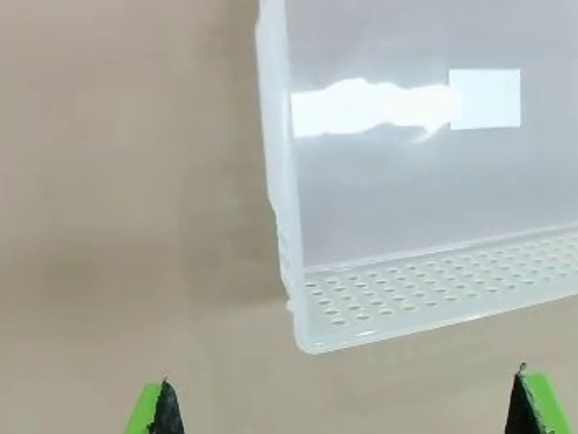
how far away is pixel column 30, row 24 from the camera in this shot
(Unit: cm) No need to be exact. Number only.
28

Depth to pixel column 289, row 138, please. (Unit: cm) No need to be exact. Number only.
24

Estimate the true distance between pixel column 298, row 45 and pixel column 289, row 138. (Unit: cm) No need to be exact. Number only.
9

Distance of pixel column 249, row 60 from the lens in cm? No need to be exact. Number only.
31

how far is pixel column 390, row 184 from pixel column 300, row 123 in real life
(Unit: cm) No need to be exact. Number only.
6

